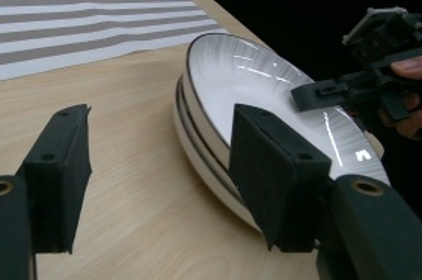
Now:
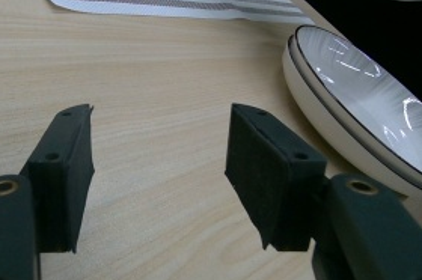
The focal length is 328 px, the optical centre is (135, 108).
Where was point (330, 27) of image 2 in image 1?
[245, 32]
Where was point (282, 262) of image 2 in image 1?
out of view
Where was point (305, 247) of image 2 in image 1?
on the gripper
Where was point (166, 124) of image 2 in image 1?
hidden
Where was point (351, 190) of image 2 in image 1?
on the gripper
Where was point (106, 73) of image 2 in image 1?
out of view
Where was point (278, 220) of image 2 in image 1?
on the gripper
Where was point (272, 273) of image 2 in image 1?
out of view
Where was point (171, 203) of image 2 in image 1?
out of view
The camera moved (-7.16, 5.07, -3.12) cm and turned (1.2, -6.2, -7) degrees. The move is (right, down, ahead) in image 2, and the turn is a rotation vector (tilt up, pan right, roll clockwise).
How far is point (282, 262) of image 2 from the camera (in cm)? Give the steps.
Match in image 1: out of view, so can't triangulate
Depth ≈ 16.5 cm
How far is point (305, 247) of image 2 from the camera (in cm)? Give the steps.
Match in image 1: it moves with the camera, so can't triangulate
Depth ≈ 7.5 cm
